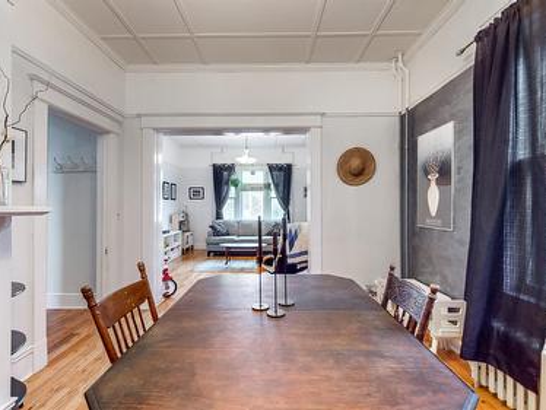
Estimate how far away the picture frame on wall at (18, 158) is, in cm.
232.8
